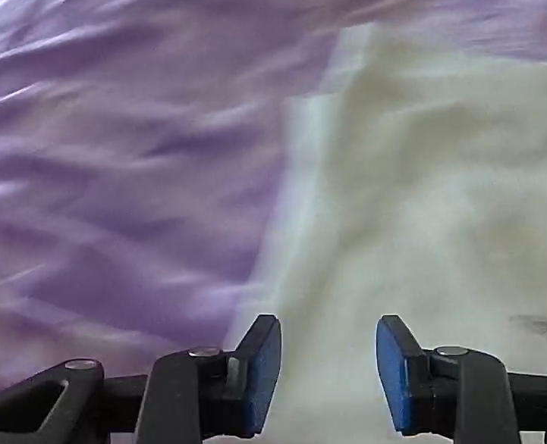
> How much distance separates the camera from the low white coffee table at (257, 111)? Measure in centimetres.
I can't spot any low white coffee table.
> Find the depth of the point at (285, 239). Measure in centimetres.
approx. 28.0 centimeters
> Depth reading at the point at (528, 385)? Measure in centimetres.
approx. 8.9 centimeters
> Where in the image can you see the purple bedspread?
(60, 143)
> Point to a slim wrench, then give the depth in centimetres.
I don't see the slim wrench anywhere in the frame.
